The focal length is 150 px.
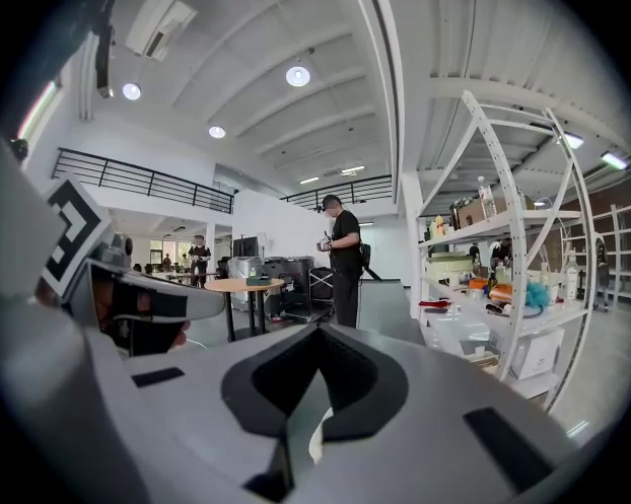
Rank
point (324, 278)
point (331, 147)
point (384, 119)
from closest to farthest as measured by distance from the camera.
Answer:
1. point (324, 278)
2. point (384, 119)
3. point (331, 147)

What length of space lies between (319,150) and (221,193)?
4.146 meters

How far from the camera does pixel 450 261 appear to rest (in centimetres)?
114.1

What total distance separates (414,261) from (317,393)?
2.051 m

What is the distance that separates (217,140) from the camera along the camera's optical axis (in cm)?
429.3

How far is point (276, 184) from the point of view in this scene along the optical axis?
6.883 m

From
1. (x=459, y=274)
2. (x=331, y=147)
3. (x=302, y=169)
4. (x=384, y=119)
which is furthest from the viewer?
(x=302, y=169)

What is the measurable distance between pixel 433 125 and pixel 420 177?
114.4cm

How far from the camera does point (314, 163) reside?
6393 millimetres

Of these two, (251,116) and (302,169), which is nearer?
(251,116)

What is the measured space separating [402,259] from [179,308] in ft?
18.441

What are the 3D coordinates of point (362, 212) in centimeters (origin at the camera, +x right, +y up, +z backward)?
(142.2, 119.6, -444.9)

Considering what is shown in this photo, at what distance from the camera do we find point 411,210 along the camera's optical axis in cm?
200.1

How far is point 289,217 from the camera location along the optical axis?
3.968 meters

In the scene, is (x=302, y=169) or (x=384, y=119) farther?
(x=302, y=169)

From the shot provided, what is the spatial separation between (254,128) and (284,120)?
3.693ft

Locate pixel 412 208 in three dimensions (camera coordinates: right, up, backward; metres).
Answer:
(1.421, 0.640, -1.992)

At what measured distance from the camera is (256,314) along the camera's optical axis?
8.044 feet

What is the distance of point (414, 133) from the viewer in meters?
1.231

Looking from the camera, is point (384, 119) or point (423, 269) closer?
point (423, 269)

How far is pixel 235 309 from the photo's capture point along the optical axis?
2.724 m

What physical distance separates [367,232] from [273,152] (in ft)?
16.307

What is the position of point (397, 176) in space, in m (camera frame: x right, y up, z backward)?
(1.606, 1.481, -2.641)
